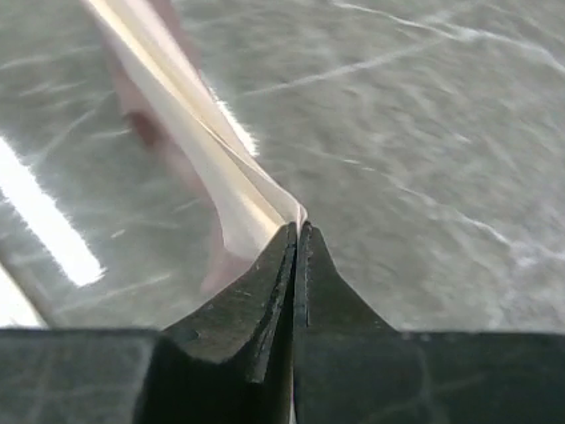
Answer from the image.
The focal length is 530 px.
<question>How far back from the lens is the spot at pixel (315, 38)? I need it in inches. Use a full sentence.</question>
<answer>The spot at pixel (315, 38) lies at roughly 18.3 in from the camera.</answer>
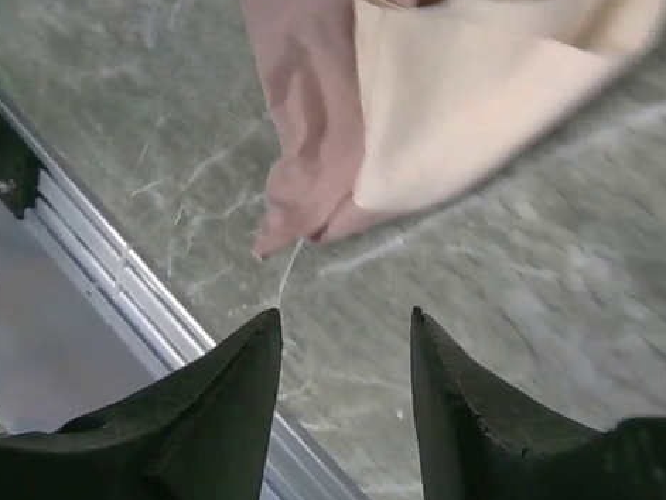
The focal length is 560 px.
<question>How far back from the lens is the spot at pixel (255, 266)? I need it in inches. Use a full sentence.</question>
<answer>The spot at pixel (255, 266) lies at roughly 12.3 in from the camera.</answer>
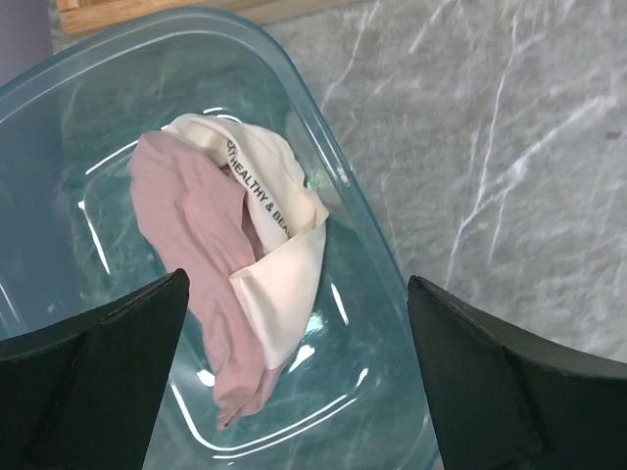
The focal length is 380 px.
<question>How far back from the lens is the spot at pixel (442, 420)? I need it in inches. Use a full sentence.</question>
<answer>The spot at pixel (442, 420) lies at roughly 4.3 in from the camera.</answer>
